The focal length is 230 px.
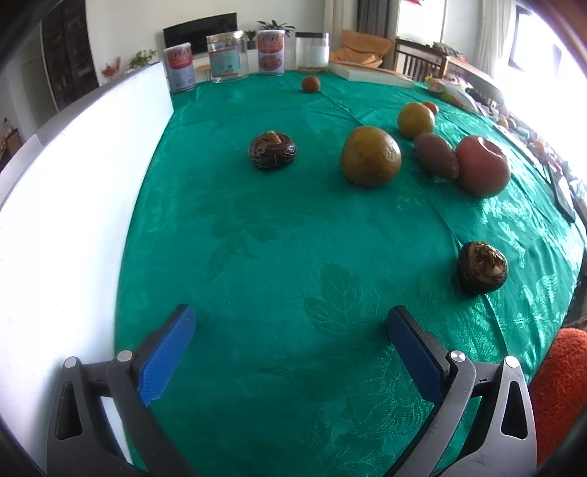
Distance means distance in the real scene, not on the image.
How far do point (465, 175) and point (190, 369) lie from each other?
0.873ft

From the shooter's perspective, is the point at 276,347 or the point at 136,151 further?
the point at 136,151

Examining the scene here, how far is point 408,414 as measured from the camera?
78mm

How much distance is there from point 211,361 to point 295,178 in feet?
0.47

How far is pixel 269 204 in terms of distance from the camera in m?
0.16

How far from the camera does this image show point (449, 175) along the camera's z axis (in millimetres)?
161

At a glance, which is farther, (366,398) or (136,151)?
(136,151)

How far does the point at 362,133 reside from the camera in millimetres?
146

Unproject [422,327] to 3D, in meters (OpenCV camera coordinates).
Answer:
(0.074, 0.048, 0.106)

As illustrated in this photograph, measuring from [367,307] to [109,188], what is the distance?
0.640 feet

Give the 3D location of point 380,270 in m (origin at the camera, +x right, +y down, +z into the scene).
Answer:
(0.054, 0.017, 0.129)

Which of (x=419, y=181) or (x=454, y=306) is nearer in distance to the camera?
(x=454, y=306)

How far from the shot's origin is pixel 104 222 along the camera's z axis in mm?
116

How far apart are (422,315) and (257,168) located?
0.17m

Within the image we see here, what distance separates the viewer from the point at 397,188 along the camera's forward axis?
0.572 ft

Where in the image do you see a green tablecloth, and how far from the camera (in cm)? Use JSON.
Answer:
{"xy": [294, 257], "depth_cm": 13.4}

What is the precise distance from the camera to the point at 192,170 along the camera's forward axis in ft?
0.62

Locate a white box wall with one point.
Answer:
[73, 206]

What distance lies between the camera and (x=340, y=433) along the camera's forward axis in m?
0.08
